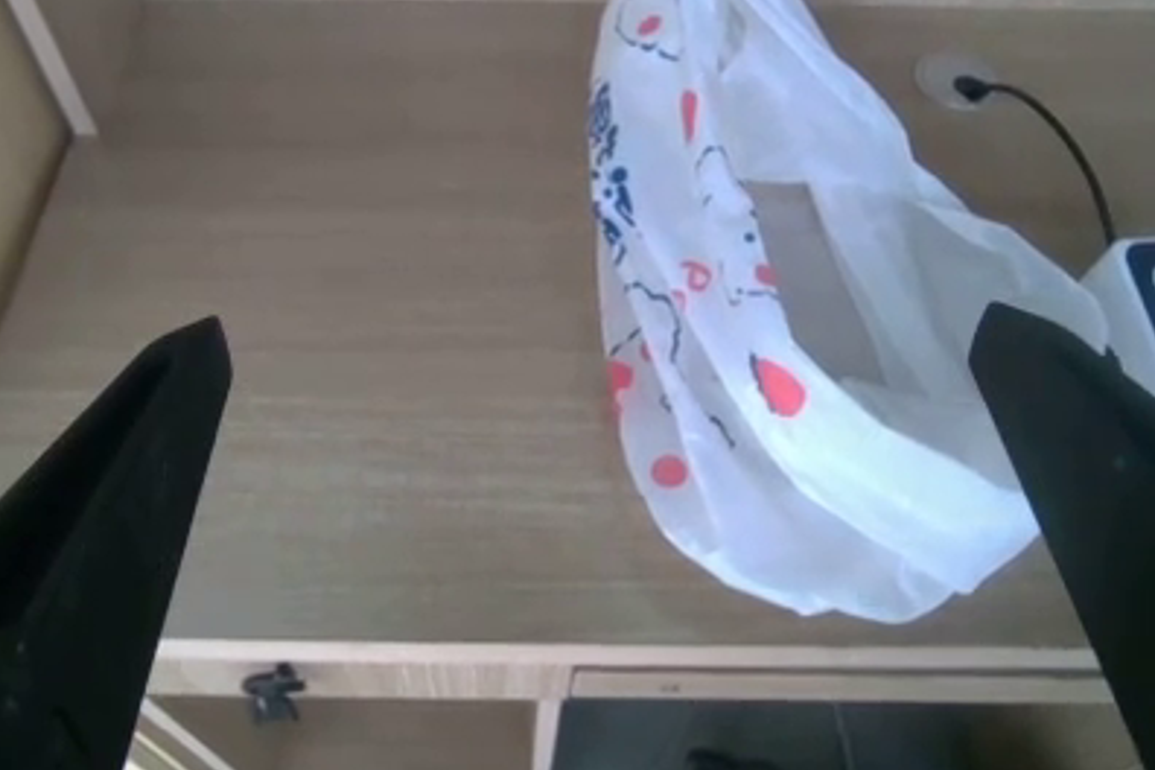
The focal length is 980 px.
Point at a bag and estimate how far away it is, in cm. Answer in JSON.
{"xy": [803, 266], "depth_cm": 49.9}
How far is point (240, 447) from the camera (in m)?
0.444
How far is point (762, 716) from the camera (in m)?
1.000
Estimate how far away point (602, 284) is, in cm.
46.4
